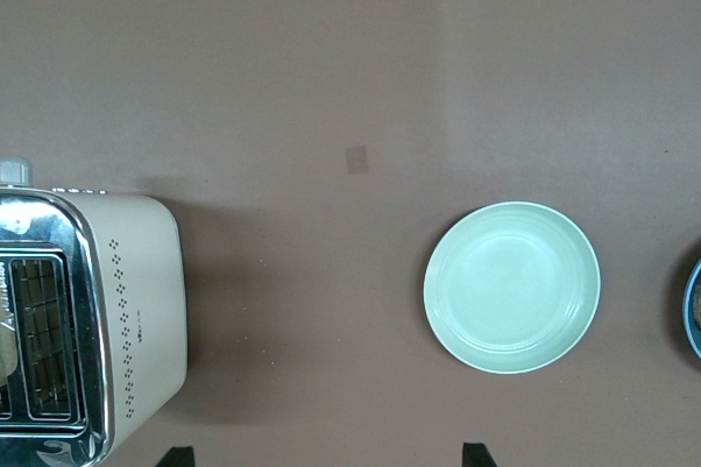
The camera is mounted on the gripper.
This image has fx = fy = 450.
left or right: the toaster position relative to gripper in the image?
Left.

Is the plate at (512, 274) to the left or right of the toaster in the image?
Right.

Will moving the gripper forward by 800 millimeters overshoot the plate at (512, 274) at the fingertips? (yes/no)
Yes.

